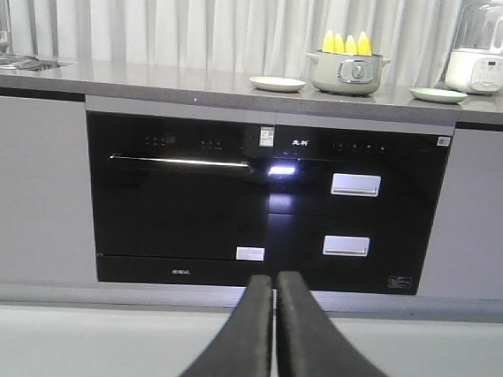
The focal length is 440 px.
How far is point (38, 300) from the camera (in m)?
1.597
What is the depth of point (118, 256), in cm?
154.6
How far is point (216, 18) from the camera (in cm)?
186.5
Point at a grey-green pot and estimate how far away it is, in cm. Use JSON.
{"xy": [346, 74], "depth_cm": 145.1}
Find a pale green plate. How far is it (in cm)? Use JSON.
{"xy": [438, 94], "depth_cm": 159.8}
